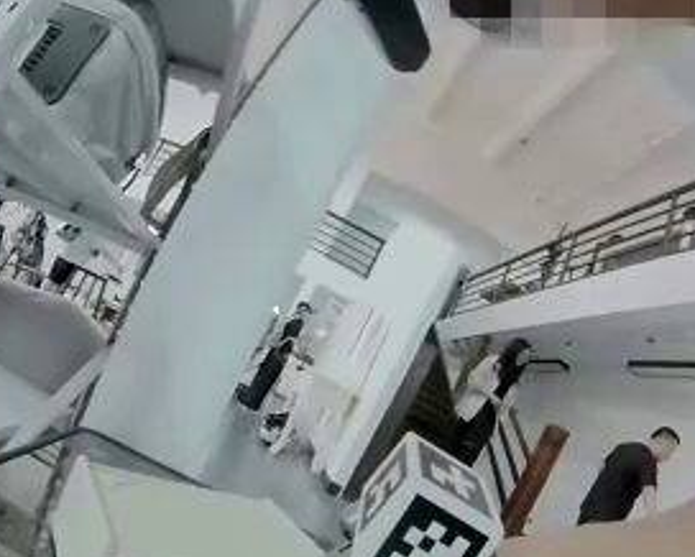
[INFO] pixel x=100, y=415 distance from viewpoint: 0.56 m.
[INFO] shallower of pixel x=491, y=146 and pixel x=611, y=146: Pixel x=611, y=146.
[INFO] lens-to-pixel x=203, y=450 distance: 0.58 m.
[INFO] proximity winner pixel x=548, y=277 vs pixel x=484, y=208: Pixel x=548, y=277.
[INFO] range pixel x=484, y=208 to pixel x=203, y=450: 6.08 m.
[INFO] pixel x=358, y=228 distance from viewpoint: 6.72 m.
[INFO] true distance pixel x=491, y=146 to pixel x=611, y=146: 1.69 m.
[INFO] dist pixel x=548, y=277 to pixel x=100, y=415: 5.03 m.
